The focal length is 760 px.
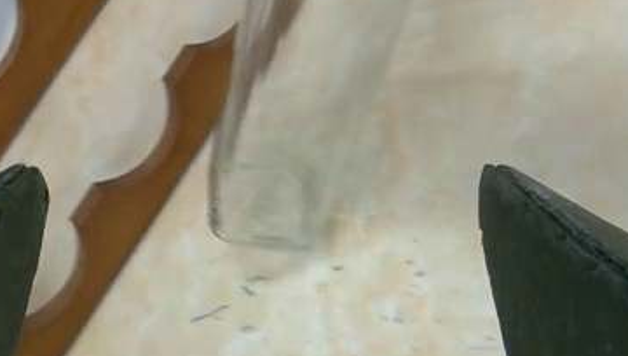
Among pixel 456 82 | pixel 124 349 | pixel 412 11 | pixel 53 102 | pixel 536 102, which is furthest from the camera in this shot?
pixel 53 102

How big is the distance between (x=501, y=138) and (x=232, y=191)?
0.123 m

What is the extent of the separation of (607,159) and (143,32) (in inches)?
13.91

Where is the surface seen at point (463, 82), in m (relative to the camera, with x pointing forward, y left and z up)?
(0.360, -0.070, 0.046)

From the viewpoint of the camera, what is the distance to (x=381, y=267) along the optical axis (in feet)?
1.141

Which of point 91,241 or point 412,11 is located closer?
point 412,11

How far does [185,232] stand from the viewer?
16.96 inches

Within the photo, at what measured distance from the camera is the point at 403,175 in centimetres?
36.0

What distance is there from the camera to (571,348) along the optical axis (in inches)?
4.37

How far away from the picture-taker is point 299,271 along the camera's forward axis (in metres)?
0.373

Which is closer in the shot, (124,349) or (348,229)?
(348,229)

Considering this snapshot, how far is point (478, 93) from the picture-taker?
35.3 cm

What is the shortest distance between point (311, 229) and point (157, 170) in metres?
0.118

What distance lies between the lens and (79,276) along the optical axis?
1.427 ft

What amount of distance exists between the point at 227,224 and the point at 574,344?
263mm

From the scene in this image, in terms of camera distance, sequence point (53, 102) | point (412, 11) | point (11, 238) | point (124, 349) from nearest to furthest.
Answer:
point (11, 238) < point (412, 11) < point (124, 349) < point (53, 102)

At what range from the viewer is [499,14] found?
362mm

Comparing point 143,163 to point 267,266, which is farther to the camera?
point 143,163

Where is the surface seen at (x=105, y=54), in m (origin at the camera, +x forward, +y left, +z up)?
(0.563, 0.160, 0.094)

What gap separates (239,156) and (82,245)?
142mm

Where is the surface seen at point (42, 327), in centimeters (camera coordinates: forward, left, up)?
(43.1, 15.5, -8.5)

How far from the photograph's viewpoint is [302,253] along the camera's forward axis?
37.5cm

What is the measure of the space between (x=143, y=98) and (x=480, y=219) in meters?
0.391
